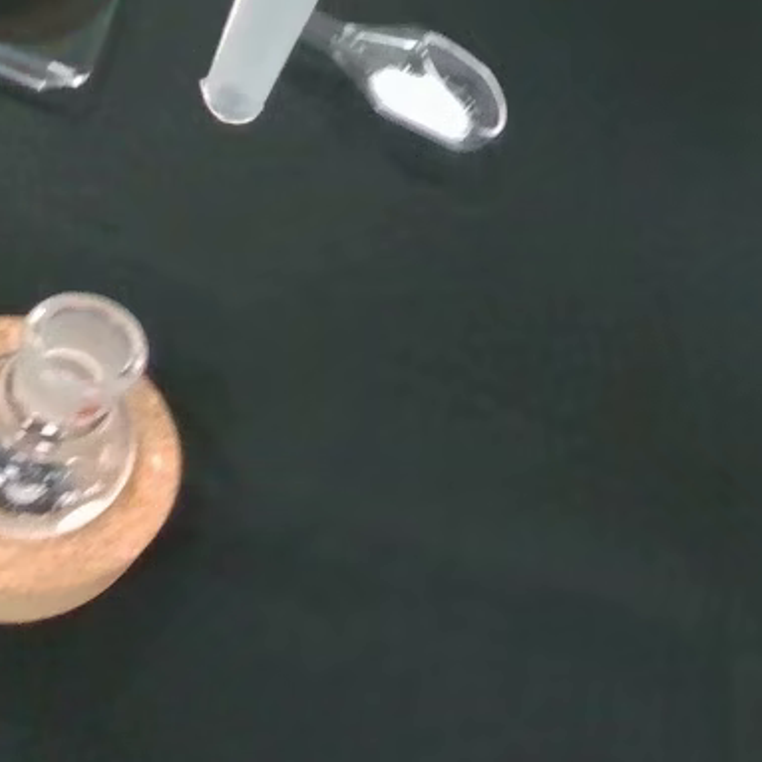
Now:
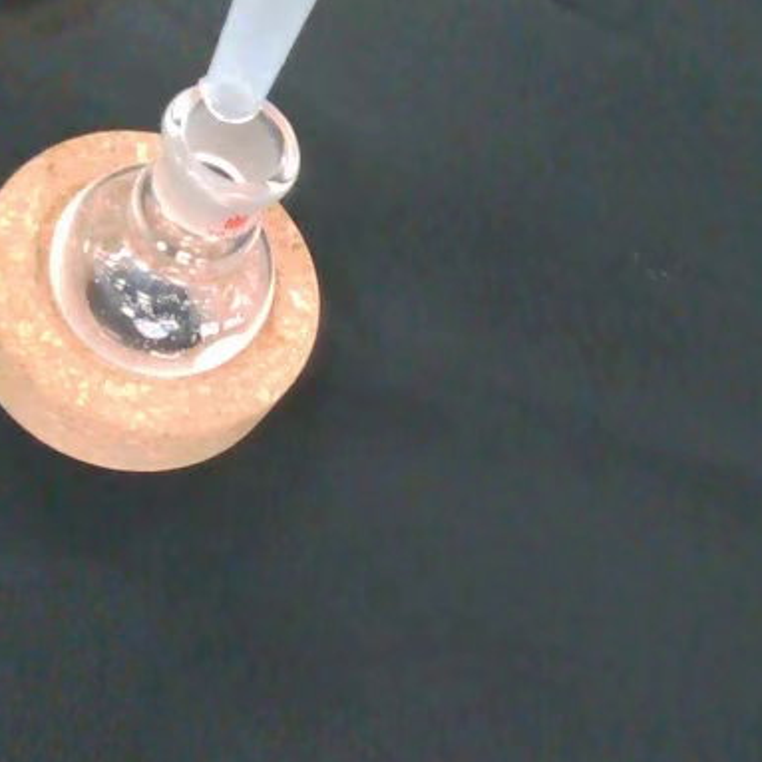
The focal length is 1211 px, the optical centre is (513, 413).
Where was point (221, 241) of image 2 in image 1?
[76, 426]
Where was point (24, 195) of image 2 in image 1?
out of view
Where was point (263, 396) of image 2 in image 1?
[123, 553]
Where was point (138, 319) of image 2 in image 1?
[6, 487]
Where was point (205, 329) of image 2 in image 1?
[66, 497]
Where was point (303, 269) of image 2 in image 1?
[164, 435]
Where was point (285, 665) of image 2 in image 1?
out of view
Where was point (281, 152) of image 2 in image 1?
[128, 353]
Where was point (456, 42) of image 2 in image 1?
[315, 215]
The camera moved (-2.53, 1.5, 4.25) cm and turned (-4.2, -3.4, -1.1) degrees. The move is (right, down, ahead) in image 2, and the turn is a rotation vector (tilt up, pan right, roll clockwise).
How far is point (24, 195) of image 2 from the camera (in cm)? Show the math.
Match in image 1: out of view, so can't triangulate
Depth by eye ≈ 27.7 cm
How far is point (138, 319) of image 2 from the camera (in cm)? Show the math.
Match in image 1: (6, 487)
Lens distortion: small
With the camera's turn undone = (6, 487) rotated by (4.2, 3.4, 1.1) degrees = (89, 389)
Disparity in y = 389 − 319 = 70 px
Pixels from centre = 389 − 413 = -24 px
Depth = (focal length × move down − pixels from centre × move ahead) ÷ disparity = (1211 × 1.5 − (-24) × 4.25) ÷ 70 = (1816.5 − (-102)) ÷ 70 = 1918.5 ÷ 70 = 27.4 cm
